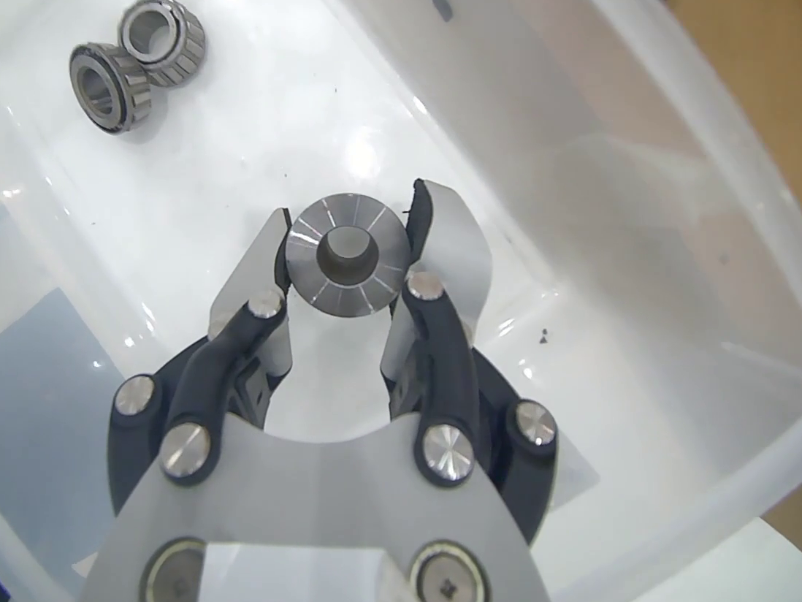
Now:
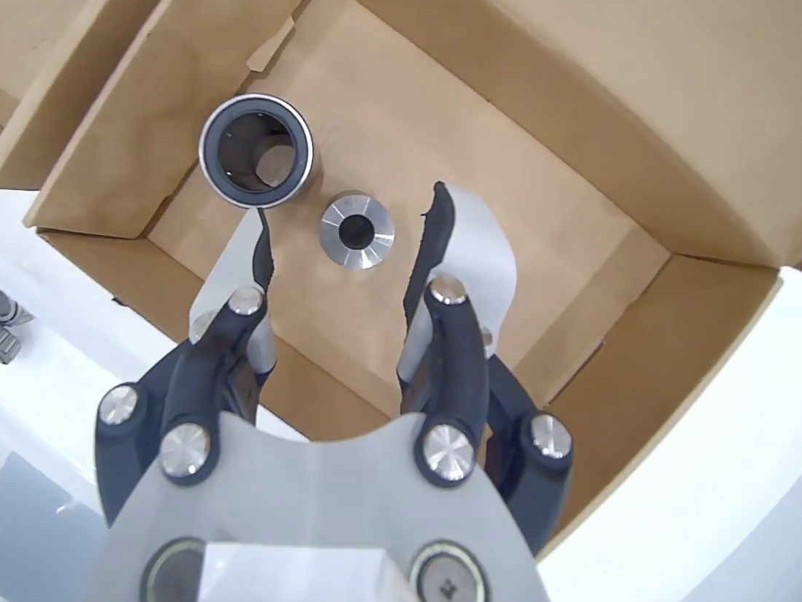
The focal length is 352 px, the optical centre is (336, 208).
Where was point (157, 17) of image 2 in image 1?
out of view
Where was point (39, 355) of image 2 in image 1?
[159, 152]
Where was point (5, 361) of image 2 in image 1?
[118, 133]
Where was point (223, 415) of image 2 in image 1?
on the gripper
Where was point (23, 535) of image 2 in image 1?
[12, 426]
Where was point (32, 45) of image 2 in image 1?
out of view
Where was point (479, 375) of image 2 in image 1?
on the gripper
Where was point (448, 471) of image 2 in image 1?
on the gripper
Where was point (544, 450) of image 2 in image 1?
on the gripper
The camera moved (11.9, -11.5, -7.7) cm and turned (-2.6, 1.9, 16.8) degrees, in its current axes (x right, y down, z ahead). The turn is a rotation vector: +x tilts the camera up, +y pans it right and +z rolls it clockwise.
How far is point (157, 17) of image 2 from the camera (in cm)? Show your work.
Match in image 1: out of view, so can't triangulate
Depth by eye ≈ 15.3 cm
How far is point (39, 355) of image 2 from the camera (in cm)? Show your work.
Match in image 1: (159, 152)
Lens distortion: too large to triangulate
Depth by eye ≈ 24.3 cm
